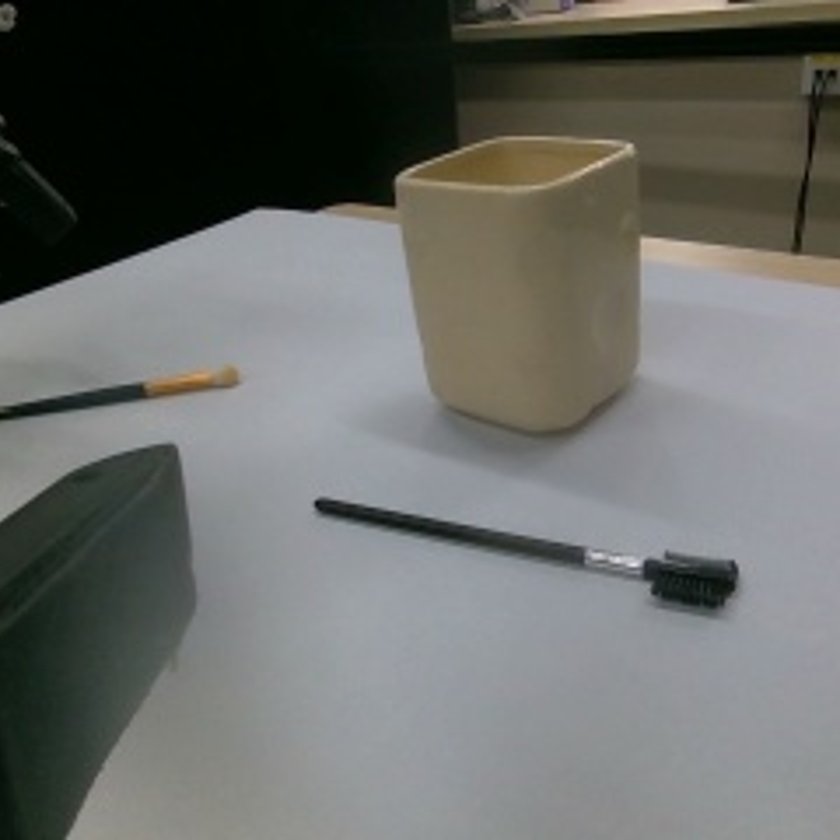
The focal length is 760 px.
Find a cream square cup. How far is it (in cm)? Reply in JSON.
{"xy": [519, 208], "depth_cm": 27.6}
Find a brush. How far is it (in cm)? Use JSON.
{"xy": [687, 579], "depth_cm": 24.5}
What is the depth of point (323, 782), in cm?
20.1
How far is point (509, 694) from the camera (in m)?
0.219
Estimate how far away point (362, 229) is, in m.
0.642
